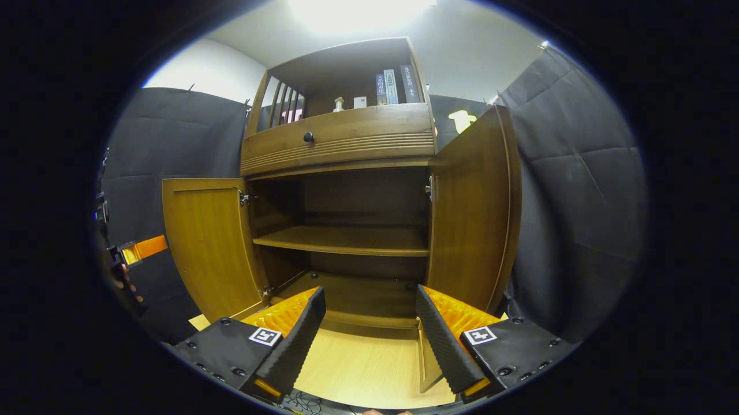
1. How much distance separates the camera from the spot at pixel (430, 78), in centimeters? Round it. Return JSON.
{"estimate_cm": 105}
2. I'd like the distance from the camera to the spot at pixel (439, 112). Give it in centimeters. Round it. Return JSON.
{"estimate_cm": 105}
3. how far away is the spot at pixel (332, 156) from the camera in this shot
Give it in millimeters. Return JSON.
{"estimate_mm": 395}
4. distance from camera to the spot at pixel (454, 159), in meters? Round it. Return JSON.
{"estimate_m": 0.20}
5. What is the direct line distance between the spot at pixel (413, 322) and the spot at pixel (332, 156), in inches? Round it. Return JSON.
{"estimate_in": 23}
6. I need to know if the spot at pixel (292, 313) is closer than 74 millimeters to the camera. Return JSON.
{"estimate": false}
